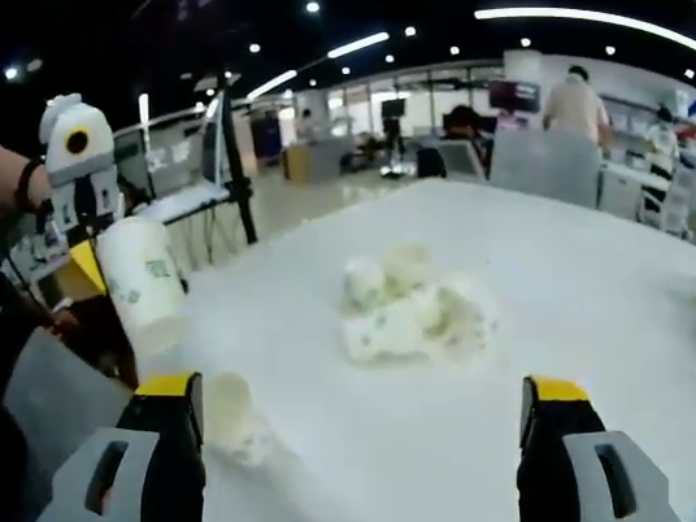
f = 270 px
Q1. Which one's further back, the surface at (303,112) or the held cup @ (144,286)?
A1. The surface at (303,112)

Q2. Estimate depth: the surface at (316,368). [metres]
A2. 0.309 metres

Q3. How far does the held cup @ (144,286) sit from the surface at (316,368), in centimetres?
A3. 22.0 centimetres

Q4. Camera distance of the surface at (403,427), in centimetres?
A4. 22.4 centimetres

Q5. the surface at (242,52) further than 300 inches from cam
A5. No

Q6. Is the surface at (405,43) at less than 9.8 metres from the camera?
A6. Yes

